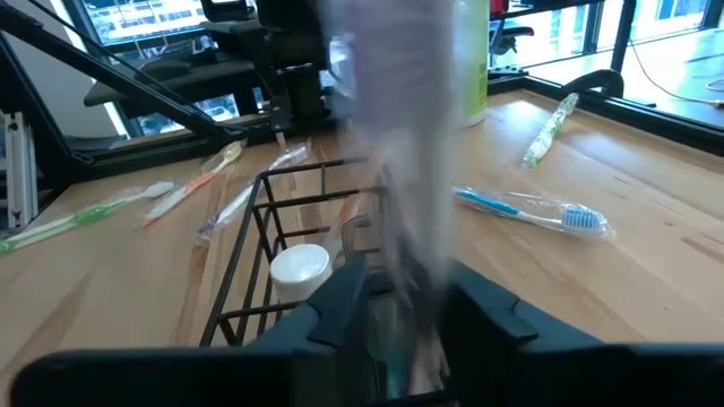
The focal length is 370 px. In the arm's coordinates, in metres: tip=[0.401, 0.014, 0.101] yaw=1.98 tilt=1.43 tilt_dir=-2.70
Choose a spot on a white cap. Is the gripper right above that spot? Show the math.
White cap: at (300, 269)
Spot straight below the gripper: below the picture
Offset right in the picture ≈ -0.043 m
Offset up in the picture ≈ 0.029 m
Picture right, in the arm's axes = (cos(yaw), sin(yaw)) = (cos(1.98), sin(1.98)) = (-0.398, 0.917)
Picture up, in the arm's axes = (-sin(yaw), cos(yaw)) = (-0.917, -0.398)
Move = offset right · picture right + offset up · picture up = -0.043 · (-0.398, 0.917) + 0.029 · (-0.917, -0.398) = (-0.009, -0.051) m
Goal = tip + move = (0.401, 0.014) + (-0.009, -0.051) = (0.392, -0.037) m
Distance to move = √((-0.009)² + (-0.051)²) = 0.052 m
Lined up (within 0.02 m)? 0.052 ≥ 0.02, so no
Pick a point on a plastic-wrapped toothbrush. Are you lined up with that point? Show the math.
Plastic-wrapped toothbrush: at (541, 145)
Spot straight below the gripper: below the picture
Offset right in the picture ≈ 0.165 m
Offset up in the picture ≈ 0.303 m
Picture right, in the arm's axes = (cos(yaw), sin(yaw)) = (cos(1.98), sin(1.98)) = (-0.398, 0.917)
Picture up, in the arm's axes = (-sin(yaw), cos(yaw)) = (-0.917, -0.398)
Move = offset right · picture right + offset up · picture up = 0.165 · (-0.398, 0.917) + 0.303 · (-0.917, -0.398) = (-0.344, 0.031) m
Goal = tip + move = (0.401, 0.014) + (-0.344, 0.031) = (0.057, 0.045) m
Distance to move = √((-0.344)² + 0.031²) = 0.345 m
Lined up (within 0.02 m)? 0.345 ≥ 0.02, so no
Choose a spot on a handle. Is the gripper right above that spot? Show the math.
Handle: at (471, 197)
Spot straight below the gripper: below the picture
Offset right in the picture ≈ 0.065 m
Offset up in the picture ≈ 0.210 m
Picture right, in the arm's axes = (cos(yaw), sin(yaw)) = (cos(1.98), sin(1.98)) = (-0.398, 0.917)
Picture up, in the arm's axes = (-sin(yaw), cos(yaw)) = (-0.917, -0.398)
Move = offset right · picture right + offset up · picture up = 0.065 · (-0.398, 0.917) + 0.210 · (-0.917, -0.398) = (-0.218, -0.024) m
Goal = tip + move = (0.401, 0.014) + (-0.218, -0.024) = (0.183, -0.010) m
Distance to move = √((-0.218)² + (-0.024)²) = 0.219 m
Lined up (within 0.02 m)? 0.219 ≥ 0.02, so no
